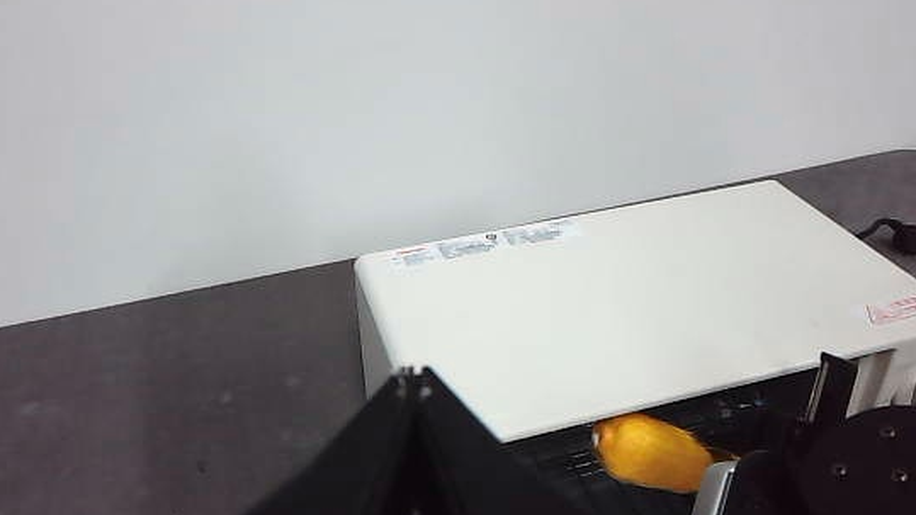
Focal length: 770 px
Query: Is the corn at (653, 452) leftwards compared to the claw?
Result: No
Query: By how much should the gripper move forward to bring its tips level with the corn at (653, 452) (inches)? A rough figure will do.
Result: 10
